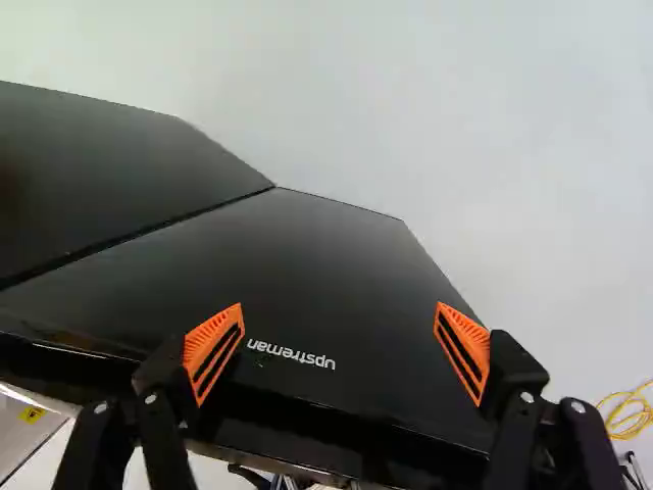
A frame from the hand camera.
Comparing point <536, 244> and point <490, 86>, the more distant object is point <536, 244>.
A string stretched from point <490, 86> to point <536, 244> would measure 22.1 in.
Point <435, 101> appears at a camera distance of 29.6 in.
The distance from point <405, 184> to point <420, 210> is 4.3 in.
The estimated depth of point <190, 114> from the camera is 32.3 in.
